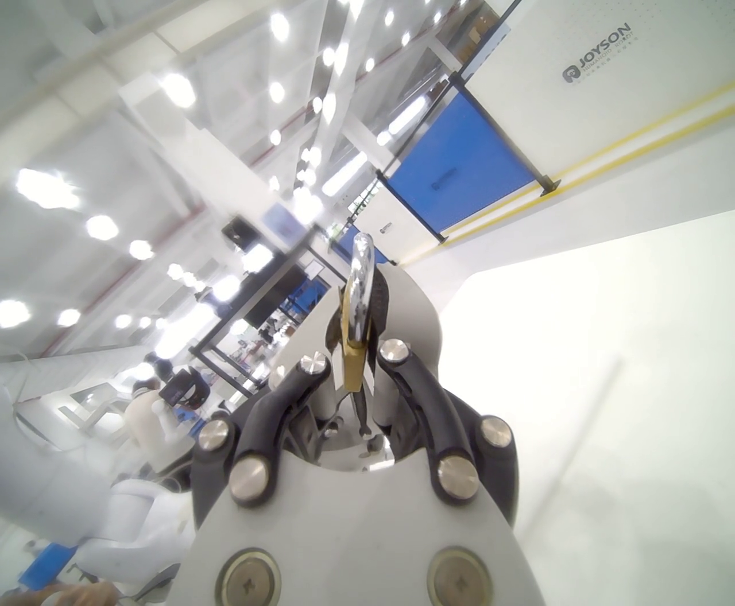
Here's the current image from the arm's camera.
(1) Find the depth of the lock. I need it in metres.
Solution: 0.14 meters
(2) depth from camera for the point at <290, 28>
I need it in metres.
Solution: 3.57 meters
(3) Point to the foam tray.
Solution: Not visible
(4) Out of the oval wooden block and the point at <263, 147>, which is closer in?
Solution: Not in this picture
